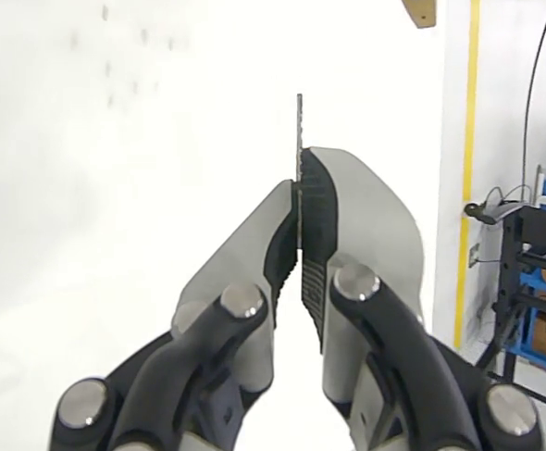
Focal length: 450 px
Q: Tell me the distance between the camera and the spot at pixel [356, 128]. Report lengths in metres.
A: 0.382 m
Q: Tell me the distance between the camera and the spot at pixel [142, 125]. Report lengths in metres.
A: 0.260 m
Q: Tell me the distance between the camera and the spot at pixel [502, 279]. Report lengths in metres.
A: 2.377 m
